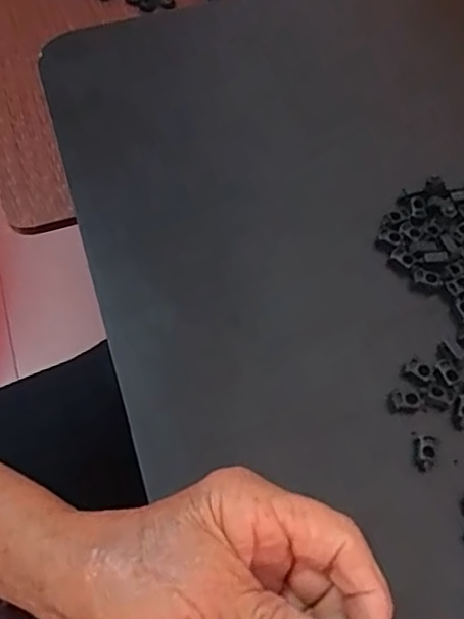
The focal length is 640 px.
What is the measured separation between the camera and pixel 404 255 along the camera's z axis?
0.36 m

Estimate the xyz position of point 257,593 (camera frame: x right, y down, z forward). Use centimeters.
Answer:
(0.9, 10.1, 23.8)

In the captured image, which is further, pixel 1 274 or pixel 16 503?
pixel 1 274

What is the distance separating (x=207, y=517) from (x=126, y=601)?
0.131ft

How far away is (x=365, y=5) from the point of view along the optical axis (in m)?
0.45

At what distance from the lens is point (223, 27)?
42.6 centimetres

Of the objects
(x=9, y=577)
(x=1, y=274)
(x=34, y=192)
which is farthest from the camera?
(x=1, y=274)

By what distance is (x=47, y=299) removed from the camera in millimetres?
1204

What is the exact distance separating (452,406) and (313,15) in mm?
281

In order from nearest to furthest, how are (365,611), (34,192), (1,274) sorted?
1. (365,611)
2. (34,192)
3. (1,274)

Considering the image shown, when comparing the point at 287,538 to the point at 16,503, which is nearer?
the point at 287,538

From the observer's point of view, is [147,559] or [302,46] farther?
[302,46]

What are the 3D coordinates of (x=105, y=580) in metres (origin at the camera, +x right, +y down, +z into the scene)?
(-0.046, 0.097, 0.237)

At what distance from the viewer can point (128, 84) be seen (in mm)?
392

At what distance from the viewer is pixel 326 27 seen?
44.0cm

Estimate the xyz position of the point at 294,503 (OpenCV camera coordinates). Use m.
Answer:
(0.023, 0.072, 0.245)

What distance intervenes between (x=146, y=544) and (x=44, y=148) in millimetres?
529

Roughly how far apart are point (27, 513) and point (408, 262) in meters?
0.23

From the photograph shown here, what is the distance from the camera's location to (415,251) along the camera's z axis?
363 millimetres

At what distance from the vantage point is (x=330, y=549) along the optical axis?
24.2cm

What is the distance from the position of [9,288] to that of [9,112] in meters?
0.59

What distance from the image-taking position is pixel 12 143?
660 millimetres
